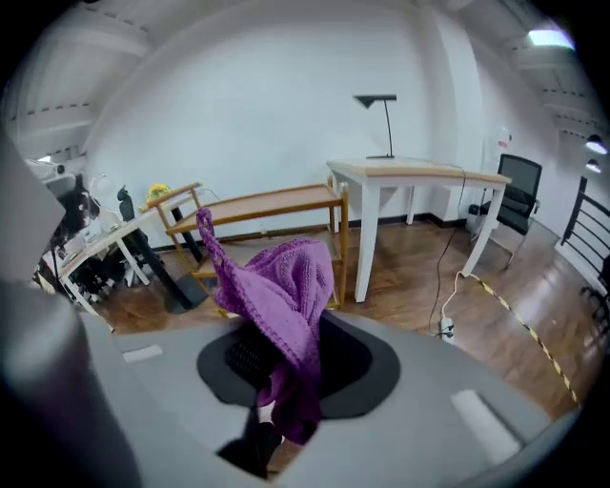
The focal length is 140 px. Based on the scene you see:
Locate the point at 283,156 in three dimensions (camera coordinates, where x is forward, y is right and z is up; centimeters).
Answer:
(117.2, -19.3, 75.7)

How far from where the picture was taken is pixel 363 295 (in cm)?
78.0

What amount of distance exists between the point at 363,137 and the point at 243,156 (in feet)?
3.592

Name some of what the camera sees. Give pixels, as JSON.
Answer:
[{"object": "cloth", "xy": [283, 303]}]

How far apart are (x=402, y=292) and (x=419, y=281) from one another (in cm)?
17.2

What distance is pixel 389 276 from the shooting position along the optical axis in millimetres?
913

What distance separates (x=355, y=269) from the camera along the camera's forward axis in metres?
1.044

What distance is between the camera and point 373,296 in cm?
81.8

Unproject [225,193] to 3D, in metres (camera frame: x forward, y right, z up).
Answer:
(1.358, -0.838, 0.508)

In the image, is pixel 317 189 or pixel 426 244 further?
pixel 426 244

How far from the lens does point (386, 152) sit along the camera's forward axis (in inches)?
42.63

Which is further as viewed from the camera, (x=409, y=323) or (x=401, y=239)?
(x=401, y=239)

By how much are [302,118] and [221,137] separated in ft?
2.509

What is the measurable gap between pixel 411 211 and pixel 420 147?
25.68 inches

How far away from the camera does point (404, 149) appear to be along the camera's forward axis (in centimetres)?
104.4

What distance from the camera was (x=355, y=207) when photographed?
53.81 inches

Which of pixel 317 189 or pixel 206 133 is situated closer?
pixel 317 189

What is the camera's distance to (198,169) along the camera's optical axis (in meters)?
1.208
